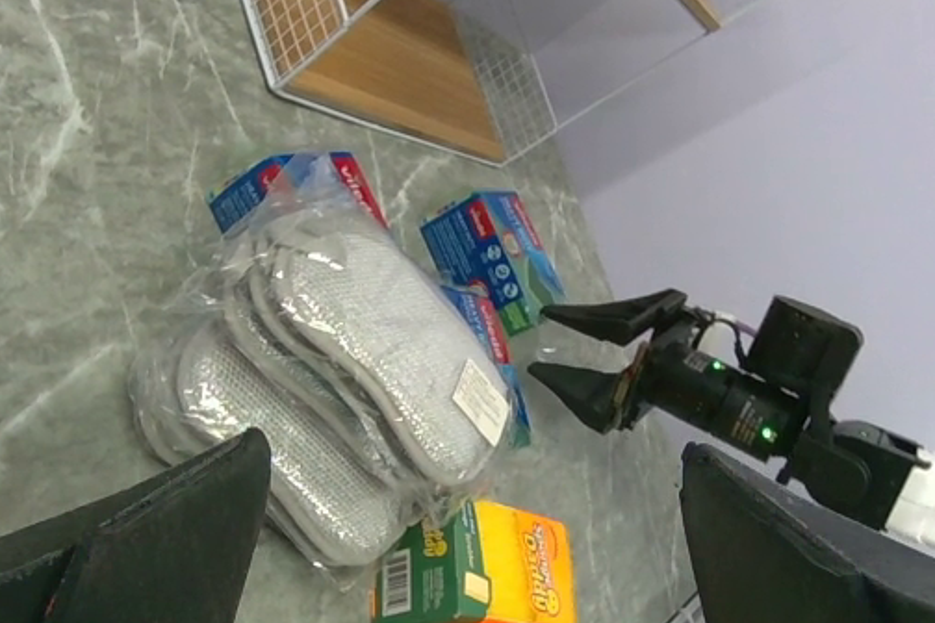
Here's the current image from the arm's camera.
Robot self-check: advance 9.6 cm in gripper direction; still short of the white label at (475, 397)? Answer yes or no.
Yes.
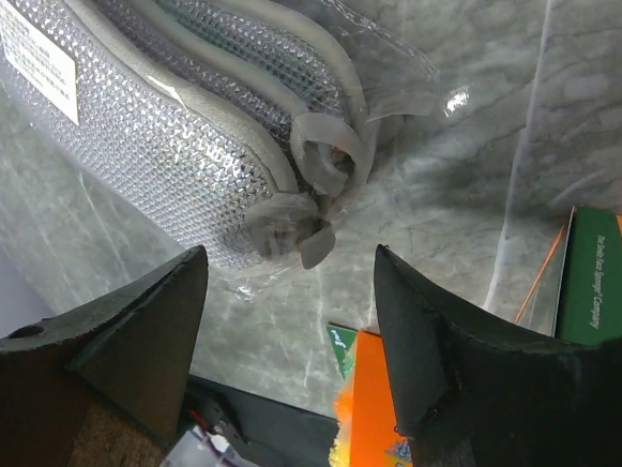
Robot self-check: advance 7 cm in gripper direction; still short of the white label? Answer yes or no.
No.
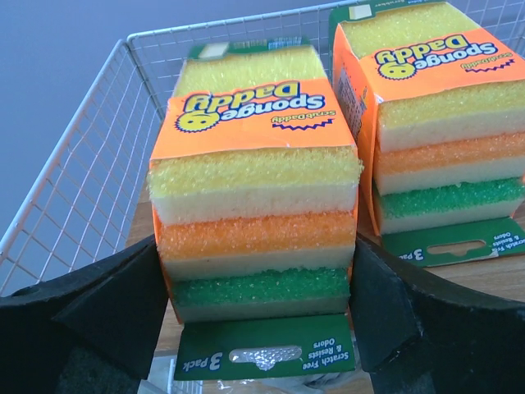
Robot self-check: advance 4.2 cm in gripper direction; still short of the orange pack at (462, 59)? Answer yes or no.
Yes.
